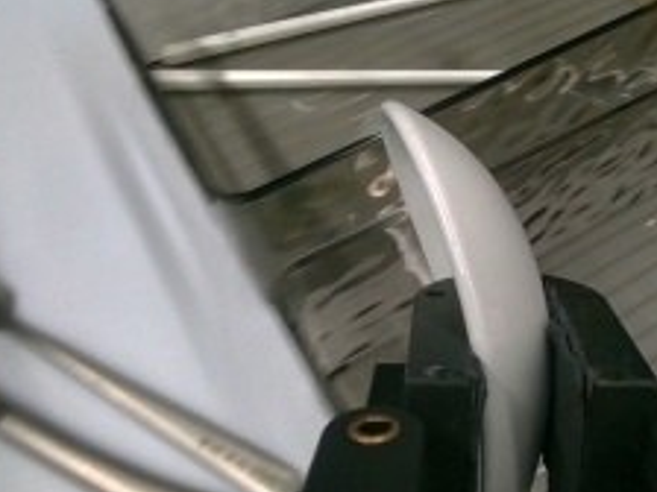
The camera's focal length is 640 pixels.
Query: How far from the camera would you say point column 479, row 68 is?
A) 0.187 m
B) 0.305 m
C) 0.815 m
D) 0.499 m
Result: B)
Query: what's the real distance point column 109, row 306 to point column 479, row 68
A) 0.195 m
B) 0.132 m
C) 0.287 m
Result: A)
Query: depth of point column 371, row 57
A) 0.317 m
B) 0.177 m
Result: A)
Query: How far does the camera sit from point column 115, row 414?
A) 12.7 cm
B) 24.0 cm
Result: B)
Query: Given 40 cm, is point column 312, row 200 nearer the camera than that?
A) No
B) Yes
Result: B)
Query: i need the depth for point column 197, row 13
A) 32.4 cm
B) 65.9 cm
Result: A)
